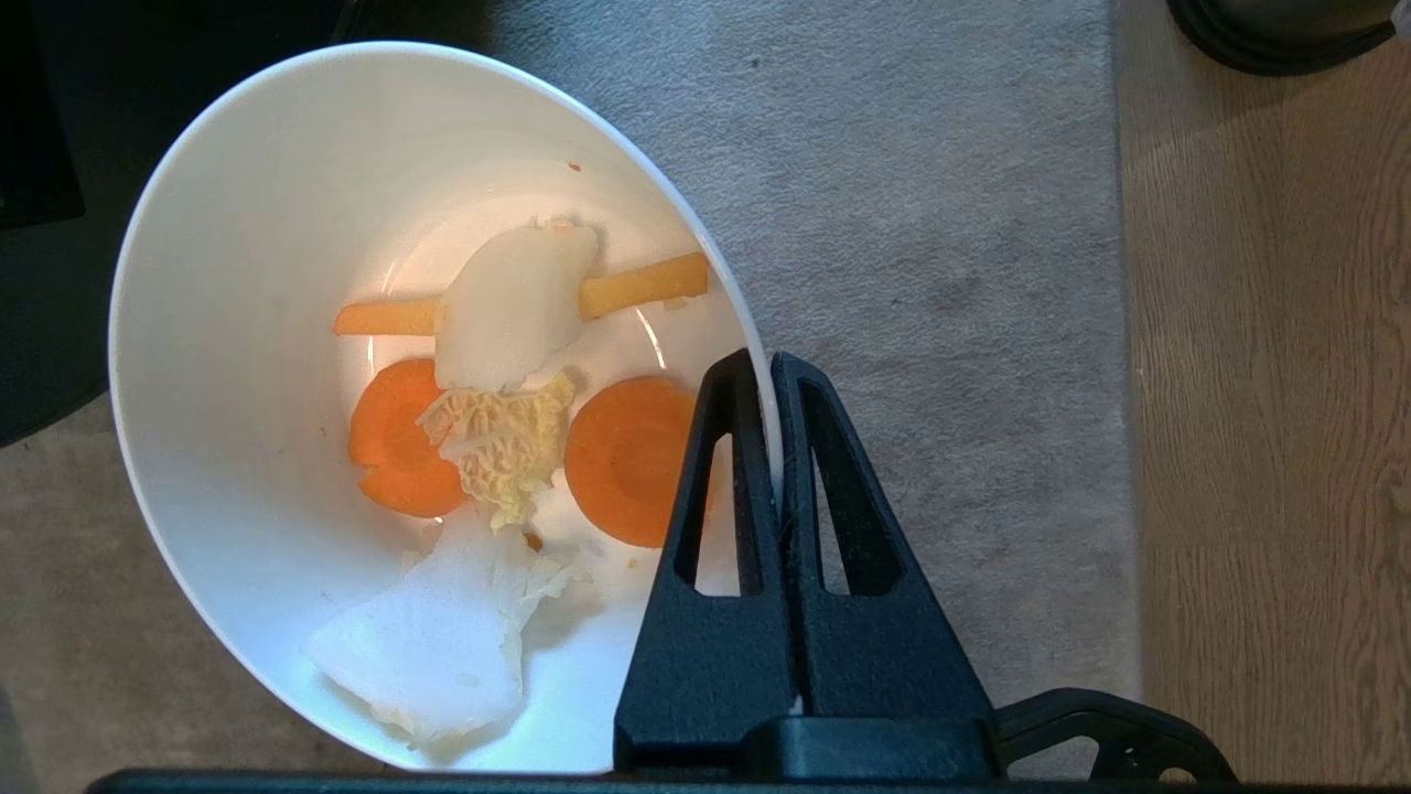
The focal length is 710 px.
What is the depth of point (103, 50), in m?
0.345
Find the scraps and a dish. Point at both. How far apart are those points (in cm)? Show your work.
Scraps: at (507, 431), depth ≈ 14.9 cm
Dish: at (254, 276), depth ≈ 13.9 cm
Offset in the image plane ≈ 5.7 cm
Depth offset = 14.9 − 13.9 = 1.0 cm
Distance = √(offset in the image plane² + depth offset²) = √(5.7² + 1.0²) = 5.8 cm
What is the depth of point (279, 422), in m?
0.151
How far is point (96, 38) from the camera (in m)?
0.344
